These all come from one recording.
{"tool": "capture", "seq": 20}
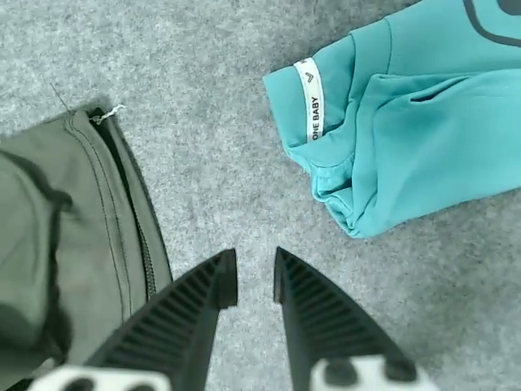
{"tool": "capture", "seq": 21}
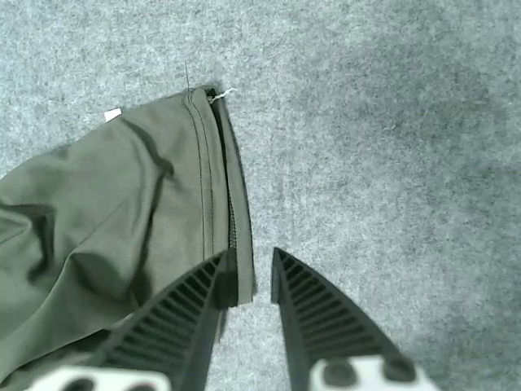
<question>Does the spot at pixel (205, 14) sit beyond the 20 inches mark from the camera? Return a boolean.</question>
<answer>False</answer>
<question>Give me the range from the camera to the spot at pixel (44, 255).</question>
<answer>10.2 inches.</answer>
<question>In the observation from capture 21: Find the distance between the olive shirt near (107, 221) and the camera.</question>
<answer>10.4 inches.</answer>
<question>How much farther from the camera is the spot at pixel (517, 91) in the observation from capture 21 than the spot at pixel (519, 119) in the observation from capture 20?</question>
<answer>1.3 inches.</answer>
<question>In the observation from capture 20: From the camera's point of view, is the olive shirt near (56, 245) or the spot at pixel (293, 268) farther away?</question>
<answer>The olive shirt near (56, 245).</answer>
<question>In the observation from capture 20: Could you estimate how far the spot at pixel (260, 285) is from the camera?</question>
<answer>9.8 inches.</answer>
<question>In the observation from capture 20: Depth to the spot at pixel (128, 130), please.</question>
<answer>9.2 inches.</answer>
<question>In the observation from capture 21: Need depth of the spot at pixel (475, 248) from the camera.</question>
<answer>9.6 inches.</answer>
